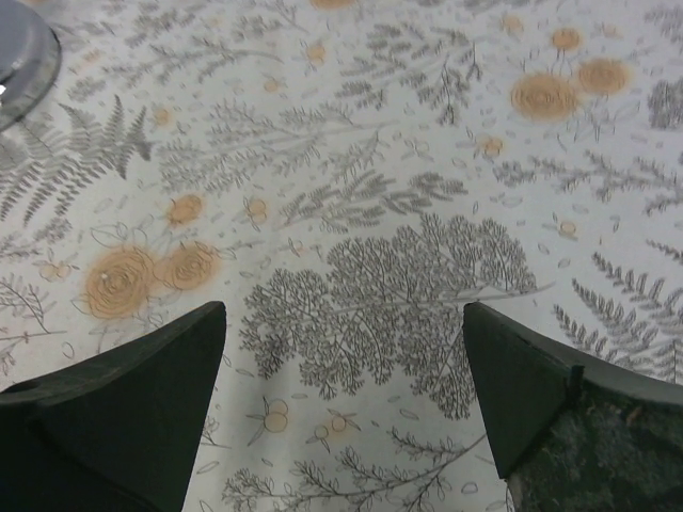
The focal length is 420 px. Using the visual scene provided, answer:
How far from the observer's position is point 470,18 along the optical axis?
0.974ft

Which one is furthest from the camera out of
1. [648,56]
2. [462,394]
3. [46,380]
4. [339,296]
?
[648,56]

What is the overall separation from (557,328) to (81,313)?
0.25 m

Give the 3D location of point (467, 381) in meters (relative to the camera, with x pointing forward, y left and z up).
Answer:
(0.198, -0.058, -0.057)

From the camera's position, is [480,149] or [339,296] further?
[480,149]

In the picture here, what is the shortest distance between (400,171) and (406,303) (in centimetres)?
8.3

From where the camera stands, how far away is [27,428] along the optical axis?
59mm

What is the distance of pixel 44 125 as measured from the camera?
29.5 centimetres

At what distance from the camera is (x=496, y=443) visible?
118 millimetres

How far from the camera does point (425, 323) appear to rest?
8.33 inches

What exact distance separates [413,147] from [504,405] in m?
0.18

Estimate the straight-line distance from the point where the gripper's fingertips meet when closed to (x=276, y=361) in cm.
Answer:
7.7

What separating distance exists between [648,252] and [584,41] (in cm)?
15.7

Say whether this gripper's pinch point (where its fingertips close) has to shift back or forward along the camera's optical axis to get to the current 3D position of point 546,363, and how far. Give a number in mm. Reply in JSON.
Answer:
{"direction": "back", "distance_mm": 59}

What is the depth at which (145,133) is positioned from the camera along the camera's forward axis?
282 mm

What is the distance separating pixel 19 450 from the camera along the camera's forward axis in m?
0.06

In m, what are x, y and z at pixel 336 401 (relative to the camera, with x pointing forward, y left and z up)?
(0.200, 0.004, -0.068)

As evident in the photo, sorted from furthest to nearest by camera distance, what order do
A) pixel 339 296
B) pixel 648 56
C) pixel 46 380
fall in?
pixel 648 56 > pixel 339 296 > pixel 46 380

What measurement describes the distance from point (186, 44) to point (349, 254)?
22.0 centimetres

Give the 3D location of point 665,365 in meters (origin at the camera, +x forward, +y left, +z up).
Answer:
(0.193, -0.150, -0.049)

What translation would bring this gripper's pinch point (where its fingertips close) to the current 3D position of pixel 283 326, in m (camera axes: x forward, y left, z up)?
(0.069, 0.032, -0.016)

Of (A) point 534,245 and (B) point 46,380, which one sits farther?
(A) point 534,245

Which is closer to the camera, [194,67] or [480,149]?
[480,149]

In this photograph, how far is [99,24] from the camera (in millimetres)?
335

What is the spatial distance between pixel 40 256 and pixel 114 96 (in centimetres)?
12.8

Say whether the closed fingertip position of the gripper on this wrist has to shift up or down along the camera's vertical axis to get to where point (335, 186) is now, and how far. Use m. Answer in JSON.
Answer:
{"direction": "up", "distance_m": 0.063}

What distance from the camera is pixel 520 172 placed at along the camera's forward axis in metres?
0.24
